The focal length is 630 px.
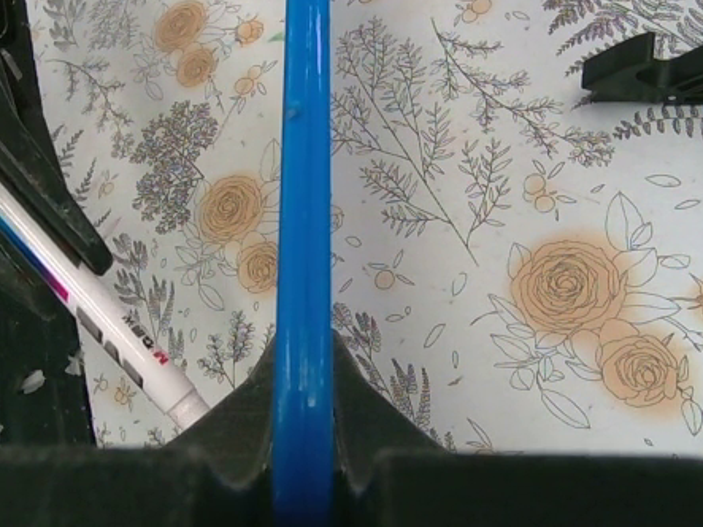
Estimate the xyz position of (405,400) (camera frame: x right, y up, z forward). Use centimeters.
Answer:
(2.2, -5.7, 26.1)

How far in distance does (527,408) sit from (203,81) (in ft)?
0.845

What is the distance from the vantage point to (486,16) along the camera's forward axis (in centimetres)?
31.3

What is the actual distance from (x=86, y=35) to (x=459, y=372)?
1.147 ft

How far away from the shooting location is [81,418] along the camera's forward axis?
0.316 metres

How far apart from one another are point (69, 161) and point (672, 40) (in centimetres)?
33.8

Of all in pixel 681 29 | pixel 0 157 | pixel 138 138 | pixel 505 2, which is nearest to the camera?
pixel 0 157

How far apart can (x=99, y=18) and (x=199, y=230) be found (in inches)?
8.10

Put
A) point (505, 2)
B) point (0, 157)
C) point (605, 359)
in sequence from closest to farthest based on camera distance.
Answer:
point (0, 157)
point (605, 359)
point (505, 2)

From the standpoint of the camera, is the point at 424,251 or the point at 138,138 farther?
the point at 138,138

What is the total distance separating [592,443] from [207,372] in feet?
0.564

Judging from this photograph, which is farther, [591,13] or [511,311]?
[591,13]

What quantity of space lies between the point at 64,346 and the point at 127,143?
12.7 cm

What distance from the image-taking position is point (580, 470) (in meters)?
0.039

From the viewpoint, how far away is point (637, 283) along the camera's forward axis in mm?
246

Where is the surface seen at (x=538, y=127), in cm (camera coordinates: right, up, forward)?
(8.3, 6.0, 28.3)

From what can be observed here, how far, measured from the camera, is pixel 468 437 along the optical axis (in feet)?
0.811

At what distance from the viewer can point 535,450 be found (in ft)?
0.779

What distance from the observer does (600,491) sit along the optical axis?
38mm

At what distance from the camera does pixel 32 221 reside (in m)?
0.142

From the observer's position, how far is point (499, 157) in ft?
0.933

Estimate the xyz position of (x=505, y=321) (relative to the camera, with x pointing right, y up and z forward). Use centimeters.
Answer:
(6.2, -2.4, 25.8)

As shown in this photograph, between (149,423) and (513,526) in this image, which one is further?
(149,423)
